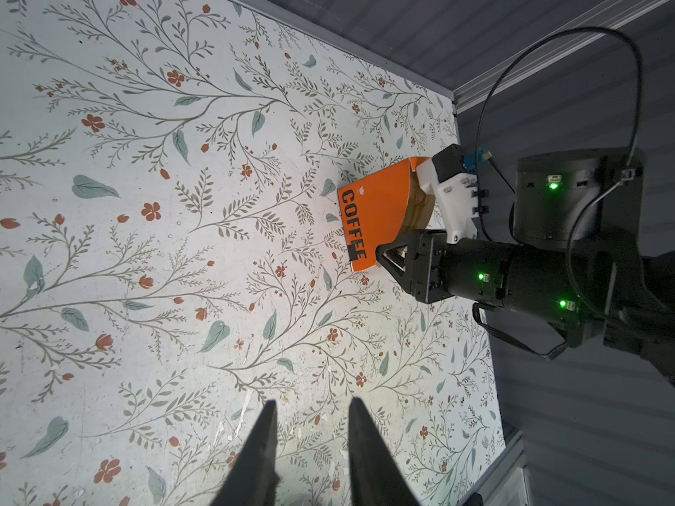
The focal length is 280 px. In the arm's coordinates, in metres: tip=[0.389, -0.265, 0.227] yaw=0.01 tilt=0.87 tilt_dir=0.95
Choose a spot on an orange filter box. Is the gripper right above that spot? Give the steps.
Orange filter box: pixel (386, 206)
Spot straight below the gripper: (178, 352)
Offset right in the picture ≈ 0.205 m
Offset up in the picture ≈ 0.151 m
Picture right, in the arm's axes = (cos(yaw), sin(yaw)) = (cos(0.01), sin(0.01)) = (1.000, 0.010)
Picture up, in the arm's axes = (-sin(yaw), cos(yaw)) = (-0.010, 1.000)
Move = offset right × picture right + offset up × picture up = 0.205 × (1.000, 0.010) + 0.151 × (-0.010, 1.000) = (0.203, 0.153) m
Target = tip + move = (0.389, -0.265) + (0.203, 0.153) = (0.592, -0.112) m
Length of the move = √(0.203² + 0.153²) = 0.254 m
Lined up (within 0.02 m)? 0.254 ≥ 0.02, so no
